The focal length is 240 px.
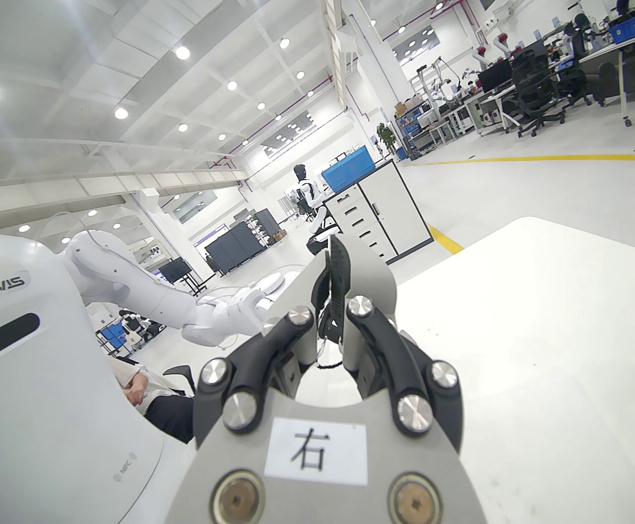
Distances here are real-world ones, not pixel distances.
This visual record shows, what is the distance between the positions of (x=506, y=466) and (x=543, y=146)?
3.846 metres

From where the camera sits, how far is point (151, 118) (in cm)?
430.2

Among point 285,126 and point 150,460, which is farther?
point 285,126

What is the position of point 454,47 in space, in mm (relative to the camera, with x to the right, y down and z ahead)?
(3505, -5130, 5998)

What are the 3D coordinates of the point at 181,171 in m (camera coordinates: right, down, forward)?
(-3.768, -1.914, 6.213)

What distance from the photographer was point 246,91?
5.290 m

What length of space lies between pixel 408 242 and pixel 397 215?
12.36 inches

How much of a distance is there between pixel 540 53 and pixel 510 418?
4.469m

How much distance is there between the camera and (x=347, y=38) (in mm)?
4710

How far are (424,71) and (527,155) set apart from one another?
4904 mm

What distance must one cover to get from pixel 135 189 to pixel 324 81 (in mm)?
5526

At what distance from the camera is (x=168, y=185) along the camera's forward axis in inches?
226.67

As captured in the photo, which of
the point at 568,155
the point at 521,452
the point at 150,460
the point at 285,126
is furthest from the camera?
the point at 285,126

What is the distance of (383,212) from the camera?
237.1cm

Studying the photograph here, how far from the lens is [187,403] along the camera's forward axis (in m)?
1.148

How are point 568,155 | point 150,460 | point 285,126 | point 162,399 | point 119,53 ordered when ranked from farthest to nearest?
point 285,126
point 119,53
point 568,155
point 162,399
point 150,460

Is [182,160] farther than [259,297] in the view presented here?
Yes

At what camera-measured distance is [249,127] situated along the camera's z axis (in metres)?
6.561

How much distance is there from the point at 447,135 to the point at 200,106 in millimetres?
6009

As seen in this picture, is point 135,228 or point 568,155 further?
point 135,228

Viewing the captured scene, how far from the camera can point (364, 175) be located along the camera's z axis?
2.259m

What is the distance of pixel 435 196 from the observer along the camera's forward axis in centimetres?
361.7

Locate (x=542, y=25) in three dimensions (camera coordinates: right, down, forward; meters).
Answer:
(4.536, -4.437, 4.314)
